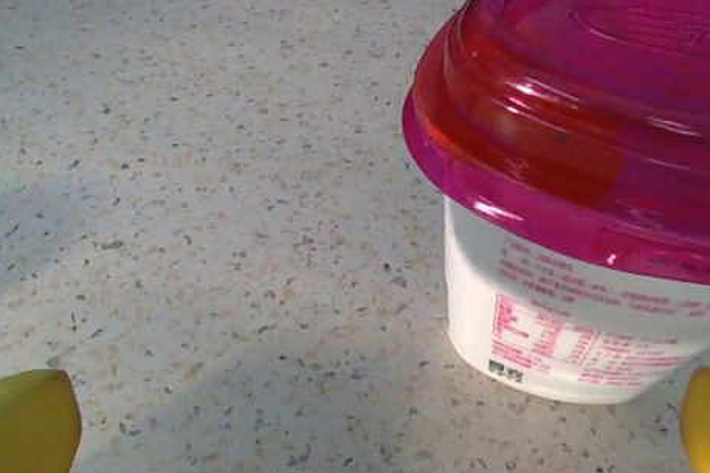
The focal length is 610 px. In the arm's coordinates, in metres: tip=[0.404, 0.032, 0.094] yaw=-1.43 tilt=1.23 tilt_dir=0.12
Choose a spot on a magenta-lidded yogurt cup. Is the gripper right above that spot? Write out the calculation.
Magenta-lidded yogurt cup: pixel (647, 141)
Spot straight below the gripper: below the image
Offset right in the image ~ 0.043 m
Offset up in the image ~ 0.032 m
Image right, in the arm's axes = (cos(yaw), sin(yaw)) = (cos(-1.43), sin(-1.43)) = (0.140, -0.990)
Image up, in the arm's axes = (-sin(yaw), cos(yaw)) = (0.990, 0.140)
Move = offset right * image right + offset up * image up = 0.043 * (0.140, -0.990) + 0.032 * (0.990, 0.140) = (0.038, -0.038) m
Target = tip + move = (0.404, 0.032) + (0.038, -0.038) = (0.442, -0.006) m
Distance to move = sqrt(0.038**2 + (-0.038)**2) = 0.054 m
Lined up (within 0.02 m)? 0.054 >= 0.02, so no
